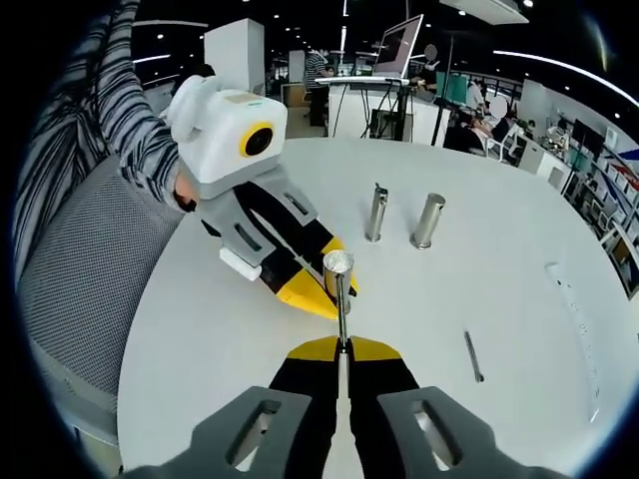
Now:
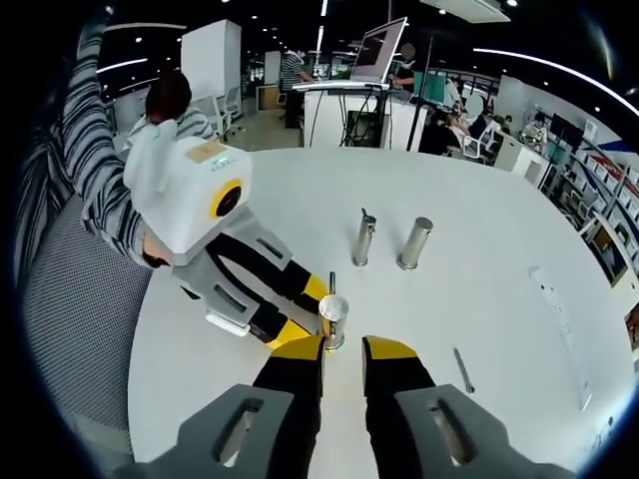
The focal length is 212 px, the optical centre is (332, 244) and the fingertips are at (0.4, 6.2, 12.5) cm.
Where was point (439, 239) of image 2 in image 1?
[454, 222]
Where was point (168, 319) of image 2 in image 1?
[183, 274]
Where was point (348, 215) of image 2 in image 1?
[365, 195]
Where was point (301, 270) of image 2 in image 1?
[323, 231]
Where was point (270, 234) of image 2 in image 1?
[297, 191]
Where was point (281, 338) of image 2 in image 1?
[291, 288]
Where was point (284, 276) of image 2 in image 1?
[304, 232]
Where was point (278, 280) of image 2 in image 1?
[298, 235]
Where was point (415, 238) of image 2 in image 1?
[428, 215]
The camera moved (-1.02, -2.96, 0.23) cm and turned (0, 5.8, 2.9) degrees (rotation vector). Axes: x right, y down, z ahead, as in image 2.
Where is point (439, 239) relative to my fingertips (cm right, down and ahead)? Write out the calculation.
Match in image 1: (454, 222)
Lens distortion: too large to triangulate
Depth ≈ 27.9 cm
Right of the camera ≈ 15.5 cm
Down from the camera ≈ -0.8 cm
Offset = (right, down, depth) - fingertips = (15.5, -0.8, 27.9) - (0.4, 6.2, 12.5) = (15.1, -7.0, 15.4) cm
Would the fingertips close on that exact spot? no
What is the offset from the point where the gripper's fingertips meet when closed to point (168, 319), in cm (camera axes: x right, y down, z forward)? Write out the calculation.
Match in image 1: (183, 274)
Lens distortion: too large to triangulate
Depth ≈ 16.5 cm
Right of the camera ≈ -17.6 cm
Down from the camera ≈ 8.1 cm
Offset = (right, down, depth) - fingertips = (-17.6, 8.1, 16.5) - (0.4, 6.2, 12.5) = (-18.0, 1.9, 4.0) cm
Would the fingertips close on that exact spot? no
